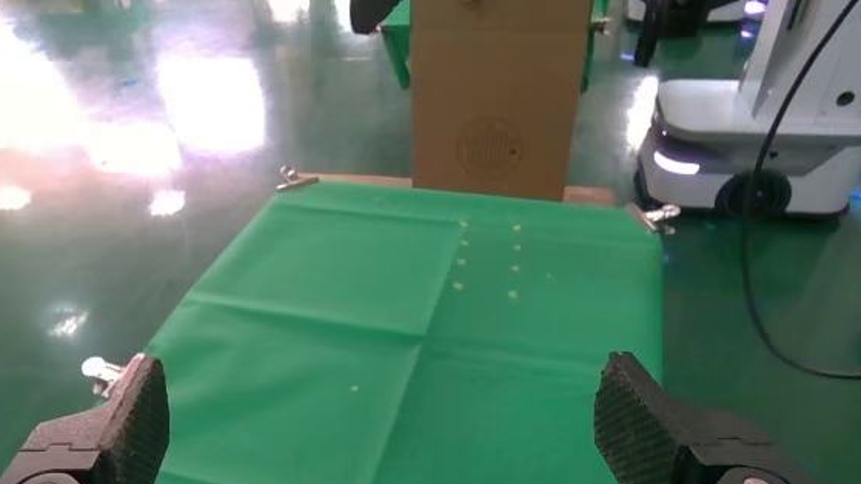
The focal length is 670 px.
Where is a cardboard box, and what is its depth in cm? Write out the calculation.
Location: (496, 47)
Edge pixels: (413, 76), (579, 89)
Span in pixels = sqrt((579 - 413)**2 + (89 - 76)**2) = 167 px
Physical span ~ 36.5 cm
Depth = focal length * physical span / span in pixels = 670 * 36.5 / 167 = 146.4 cm
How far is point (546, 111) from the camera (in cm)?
151.3
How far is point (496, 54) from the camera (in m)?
1.447
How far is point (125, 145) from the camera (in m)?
2.688
